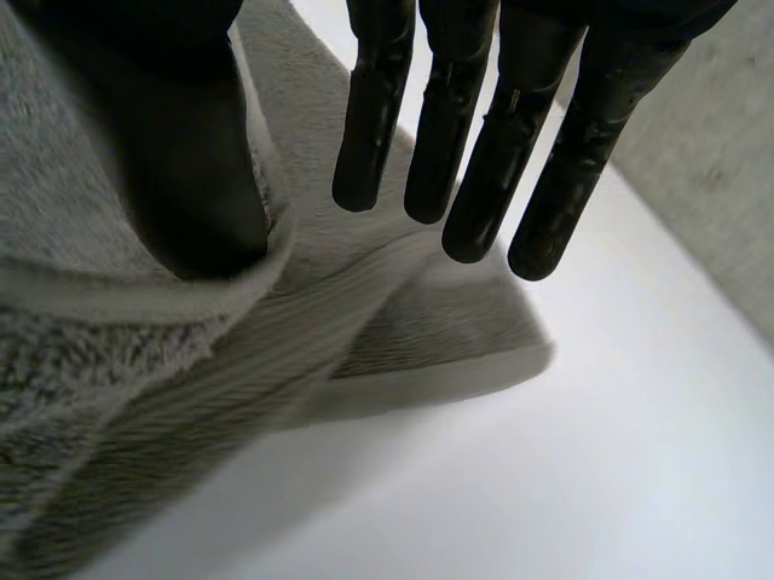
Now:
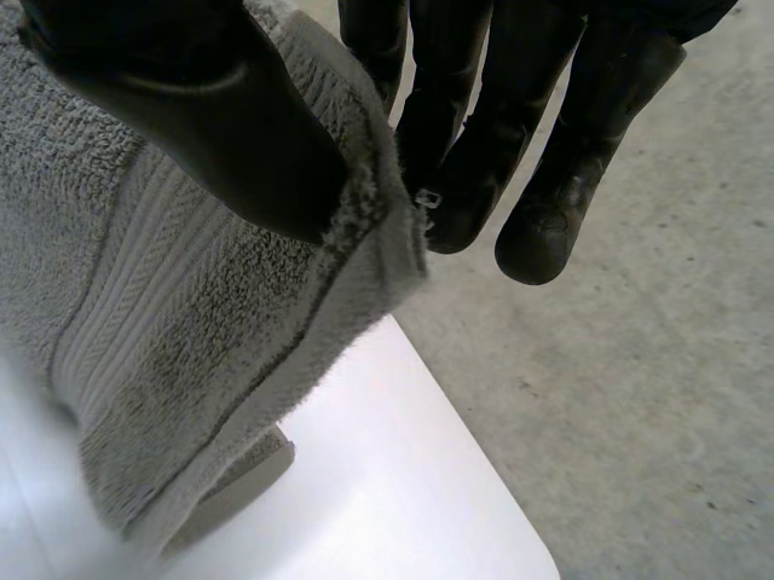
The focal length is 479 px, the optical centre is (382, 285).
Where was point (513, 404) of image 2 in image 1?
out of view
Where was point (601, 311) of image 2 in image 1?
out of view
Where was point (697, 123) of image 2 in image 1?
out of view
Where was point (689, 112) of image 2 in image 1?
out of view
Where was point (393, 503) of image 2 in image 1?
[725, 466]
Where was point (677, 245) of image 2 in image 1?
out of view
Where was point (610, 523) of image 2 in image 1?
out of view
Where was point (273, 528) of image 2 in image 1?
[602, 499]
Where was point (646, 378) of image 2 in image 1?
out of view
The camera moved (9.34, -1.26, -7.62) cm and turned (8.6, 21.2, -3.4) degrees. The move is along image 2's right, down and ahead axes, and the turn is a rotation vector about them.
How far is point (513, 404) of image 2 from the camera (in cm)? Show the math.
Same point in image 1: out of view, so can't triangulate
Depth by eye ≈ 66.8 cm
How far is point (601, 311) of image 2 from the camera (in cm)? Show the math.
Same point in image 1: out of view, so can't triangulate
Depth by eye ≈ 61.5 cm
